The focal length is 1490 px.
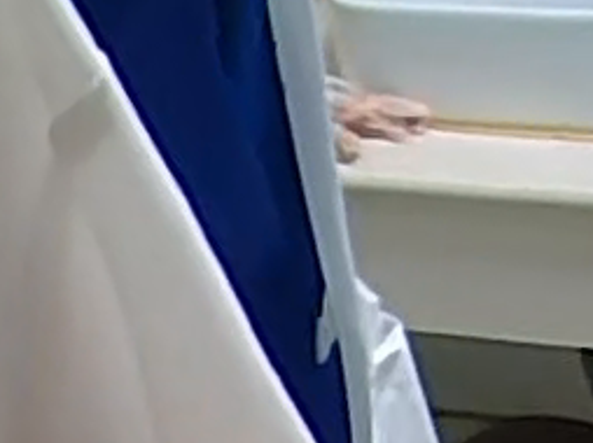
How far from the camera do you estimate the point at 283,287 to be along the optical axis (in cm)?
47.4

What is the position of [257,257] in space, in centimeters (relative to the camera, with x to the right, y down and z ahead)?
(-1.2, 1.1, 46.5)

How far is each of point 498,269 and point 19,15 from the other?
123.5cm

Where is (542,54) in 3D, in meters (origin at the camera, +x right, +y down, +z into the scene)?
(0.263, -0.179, 1.585)

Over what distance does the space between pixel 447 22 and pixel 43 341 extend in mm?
1274

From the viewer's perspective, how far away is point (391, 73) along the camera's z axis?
154.3 cm

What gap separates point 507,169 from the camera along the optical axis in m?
1.468

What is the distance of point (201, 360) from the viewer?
0.312 meters

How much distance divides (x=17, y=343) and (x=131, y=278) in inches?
1.06

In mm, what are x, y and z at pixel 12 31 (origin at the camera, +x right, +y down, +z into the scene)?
(-49, -33, 265)

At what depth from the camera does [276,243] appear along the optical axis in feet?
1.529

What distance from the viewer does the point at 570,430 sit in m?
2.078

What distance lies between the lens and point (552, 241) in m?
1.452

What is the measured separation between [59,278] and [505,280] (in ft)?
3.967

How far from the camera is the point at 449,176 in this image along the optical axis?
57.21 inches

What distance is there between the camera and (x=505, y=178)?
144.3 centimetres

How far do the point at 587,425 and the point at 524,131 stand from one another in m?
0.639
